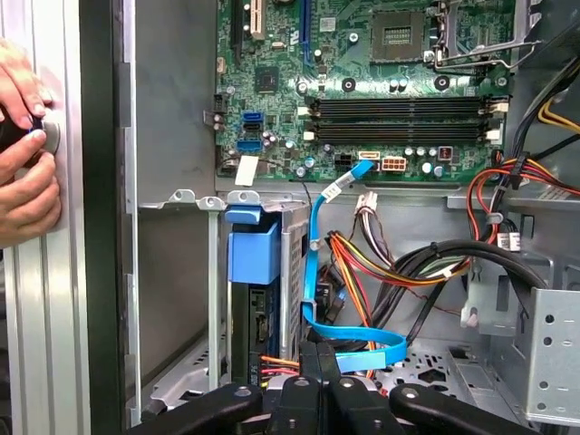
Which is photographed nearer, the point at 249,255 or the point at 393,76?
the point at 249,255

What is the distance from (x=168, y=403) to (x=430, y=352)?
0.734 feet

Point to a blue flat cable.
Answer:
[373,335]

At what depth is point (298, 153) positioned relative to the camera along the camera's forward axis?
0.32 metres

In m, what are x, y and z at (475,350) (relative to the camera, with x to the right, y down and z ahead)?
(0.163, 0.112, 0.312)

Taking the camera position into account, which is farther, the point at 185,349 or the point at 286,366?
the point at 185,349

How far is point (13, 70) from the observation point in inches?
13.45

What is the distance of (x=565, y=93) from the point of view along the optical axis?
27.9cm

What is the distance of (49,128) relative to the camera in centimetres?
38.0

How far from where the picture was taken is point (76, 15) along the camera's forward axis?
36.9 centimetres

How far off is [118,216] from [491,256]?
222 millimetres

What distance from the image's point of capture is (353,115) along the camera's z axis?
29.9 cm

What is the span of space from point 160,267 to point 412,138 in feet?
0.72

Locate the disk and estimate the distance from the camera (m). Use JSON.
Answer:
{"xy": [258, 313], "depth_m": 0.191}

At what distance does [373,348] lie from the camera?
0.841 ft

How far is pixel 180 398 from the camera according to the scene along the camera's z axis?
211mm

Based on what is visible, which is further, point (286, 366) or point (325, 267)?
point (325, 267)

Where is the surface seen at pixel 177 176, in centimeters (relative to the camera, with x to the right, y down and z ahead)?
(-8.8, -3.6, 27.9)

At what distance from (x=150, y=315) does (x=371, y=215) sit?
18.9 cm
